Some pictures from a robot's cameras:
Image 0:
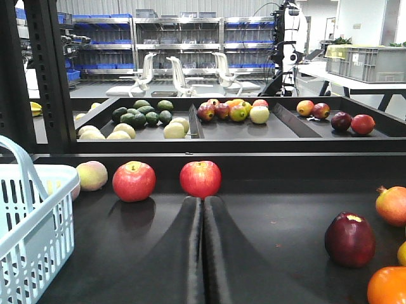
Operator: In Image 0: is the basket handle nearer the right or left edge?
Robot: left
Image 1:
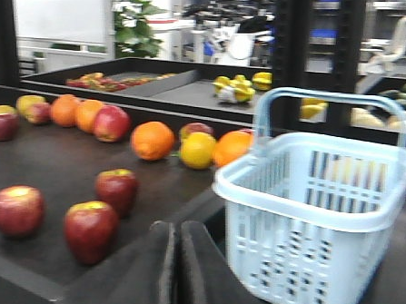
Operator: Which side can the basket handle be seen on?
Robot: right
